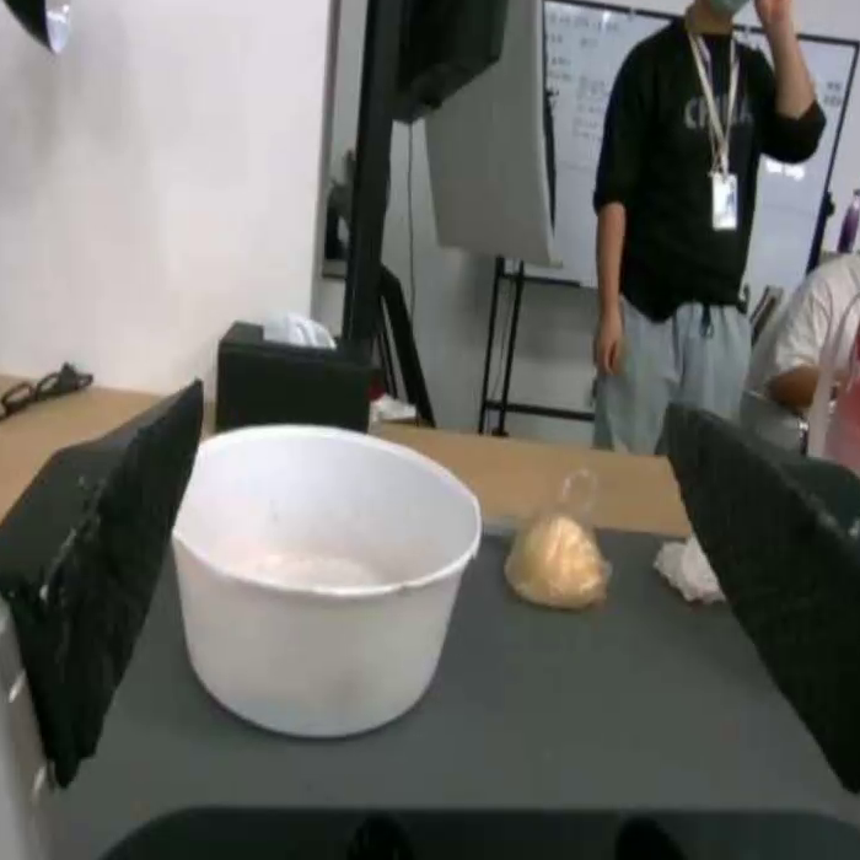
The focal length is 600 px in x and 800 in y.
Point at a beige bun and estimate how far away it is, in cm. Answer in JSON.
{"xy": [559, 558], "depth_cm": 52.6}
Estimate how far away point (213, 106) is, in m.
0.812
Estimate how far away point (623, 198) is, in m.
1.836
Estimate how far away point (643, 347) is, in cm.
189.0
